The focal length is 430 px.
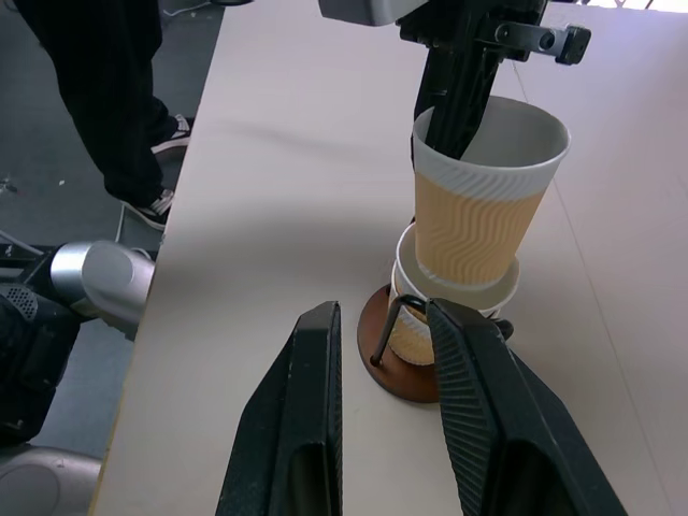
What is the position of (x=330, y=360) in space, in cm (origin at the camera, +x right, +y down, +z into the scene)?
(-0.1, 1.8, 7.3)

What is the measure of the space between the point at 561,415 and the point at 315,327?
0.142ft

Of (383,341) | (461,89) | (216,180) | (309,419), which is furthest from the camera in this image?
(216,180)

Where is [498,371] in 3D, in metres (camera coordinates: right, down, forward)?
(0.026, 0.019, 0.069)

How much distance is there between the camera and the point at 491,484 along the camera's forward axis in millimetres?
63

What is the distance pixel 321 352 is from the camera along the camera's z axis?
0.074 meters

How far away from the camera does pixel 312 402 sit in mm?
65

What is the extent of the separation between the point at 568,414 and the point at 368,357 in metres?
0.267

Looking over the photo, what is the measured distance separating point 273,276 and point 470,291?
185 millimetres

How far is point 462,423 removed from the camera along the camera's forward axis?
0.239ft

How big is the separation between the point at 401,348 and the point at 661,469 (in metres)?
0.211

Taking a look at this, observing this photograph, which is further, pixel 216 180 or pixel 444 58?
pixel 216 180

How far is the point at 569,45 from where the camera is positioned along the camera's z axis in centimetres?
17.4

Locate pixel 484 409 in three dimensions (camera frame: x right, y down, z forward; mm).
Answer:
(22, 23, 64)

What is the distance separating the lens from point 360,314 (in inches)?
13.82

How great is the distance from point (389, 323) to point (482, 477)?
0.206m

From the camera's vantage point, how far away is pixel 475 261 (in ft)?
0.742

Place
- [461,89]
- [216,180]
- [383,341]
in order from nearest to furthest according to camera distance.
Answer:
1. [461,89]
2. [383,341]
3. [216,180]

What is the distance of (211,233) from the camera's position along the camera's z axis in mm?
400

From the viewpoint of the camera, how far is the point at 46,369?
0.376 metres

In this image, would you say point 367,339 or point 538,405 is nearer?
point 538,405

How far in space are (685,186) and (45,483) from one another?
28.36 inches
